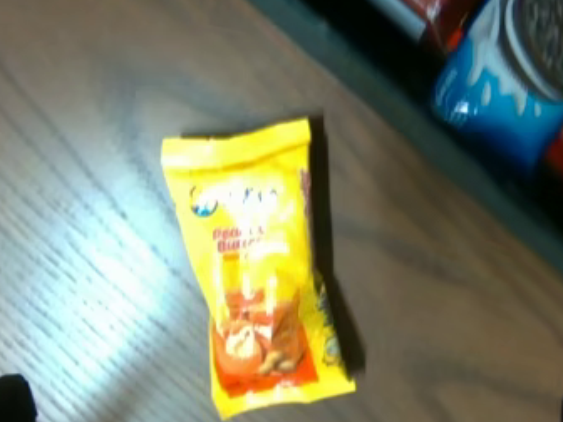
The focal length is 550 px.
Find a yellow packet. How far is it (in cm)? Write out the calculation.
Location: (260, 268)
Endpoints: (234, 136), (280, 402)
Apparent size = √((280 - 234)² + (402 - 136)²) = 270 px
Actual size ≈ 12.0 cm
Depth = focal length · actual size / apparent size = 550 · 12.0 / 270 = 24.4 cm
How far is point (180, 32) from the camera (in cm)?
23.9
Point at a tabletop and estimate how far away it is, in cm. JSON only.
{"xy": [12, 118], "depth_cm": 25.0}
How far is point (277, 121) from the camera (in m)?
0.242
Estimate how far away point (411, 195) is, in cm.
24.4
